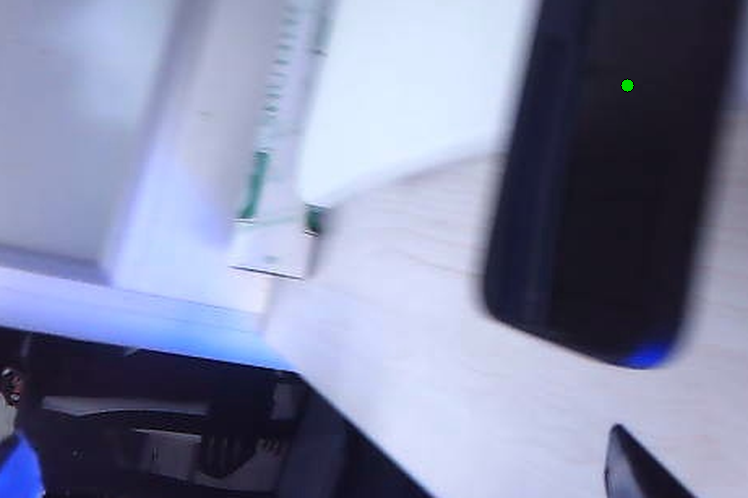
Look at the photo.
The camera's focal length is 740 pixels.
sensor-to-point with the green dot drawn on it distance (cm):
18.5
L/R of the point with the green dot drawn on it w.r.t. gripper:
right
